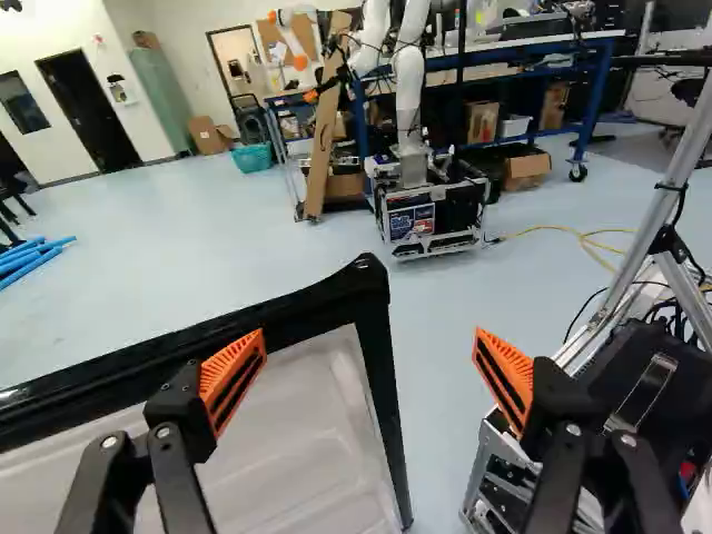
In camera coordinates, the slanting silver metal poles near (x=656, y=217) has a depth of 1 foot.
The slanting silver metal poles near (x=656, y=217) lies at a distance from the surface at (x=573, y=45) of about 7 feet.
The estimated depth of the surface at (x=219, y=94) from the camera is 19 feet.
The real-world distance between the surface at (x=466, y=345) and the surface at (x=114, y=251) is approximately 9 feet.
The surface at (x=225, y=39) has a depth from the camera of 17 feet.
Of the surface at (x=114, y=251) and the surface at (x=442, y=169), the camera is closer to the surface at (x=442, y=169).
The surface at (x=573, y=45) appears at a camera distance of 5 feet.
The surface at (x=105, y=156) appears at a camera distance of 17 feet.
